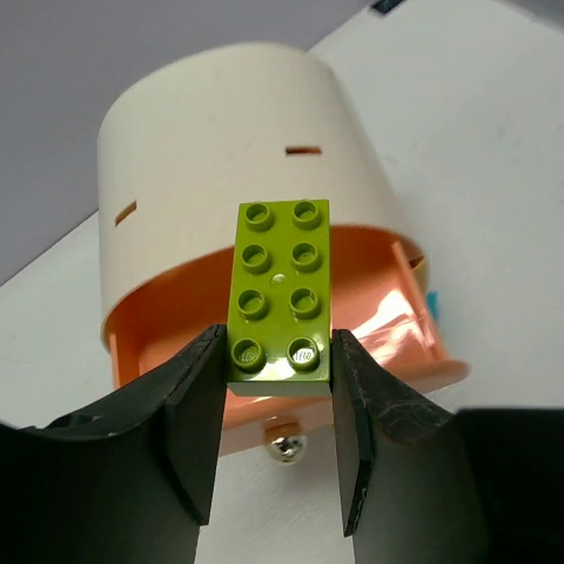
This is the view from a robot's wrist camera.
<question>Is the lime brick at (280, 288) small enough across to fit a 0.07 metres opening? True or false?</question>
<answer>True.</answer>
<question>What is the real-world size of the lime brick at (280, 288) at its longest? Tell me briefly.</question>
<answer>0.065 metres or so.</answer>
